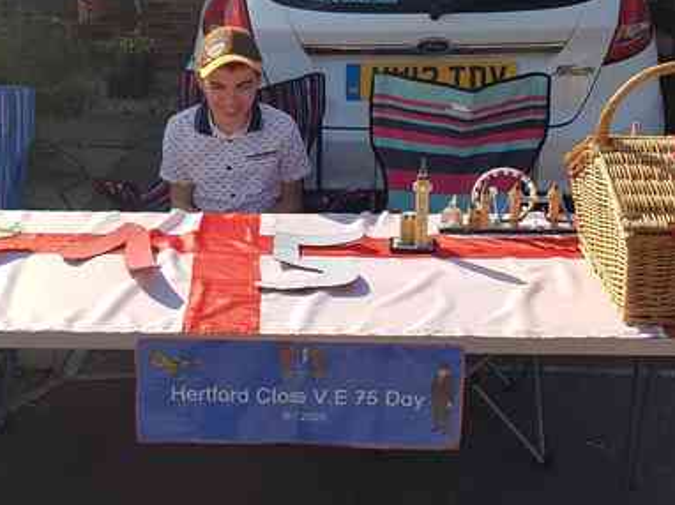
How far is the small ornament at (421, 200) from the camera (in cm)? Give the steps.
Opposite edges: (422, 163), (422, 247)
True size ≈ 25.0 cm
Size in the image = 247 - 163 = 84 px
Focal length ≈ 1130 px
Depth = focal length · true size / size in the image = 1130 · 25.0 / 84 = 336.3 cm
